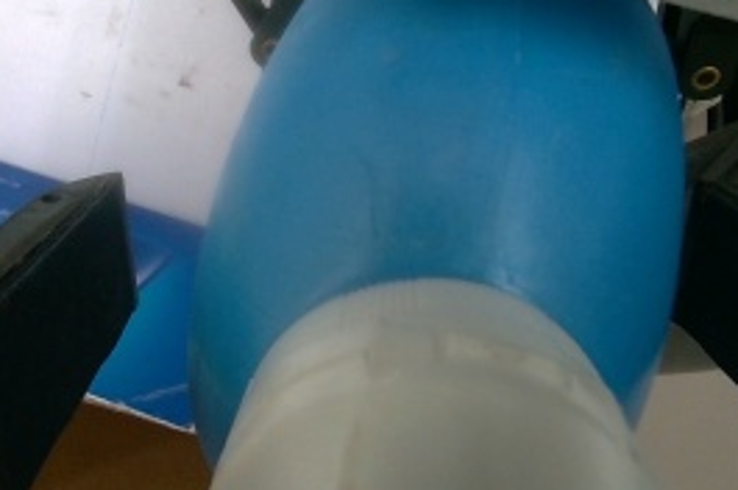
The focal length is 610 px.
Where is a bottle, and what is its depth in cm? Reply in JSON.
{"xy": [435, 290], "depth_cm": 6.1}
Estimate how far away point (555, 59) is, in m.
0.07
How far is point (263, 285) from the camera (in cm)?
7.0
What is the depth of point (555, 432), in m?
0.05
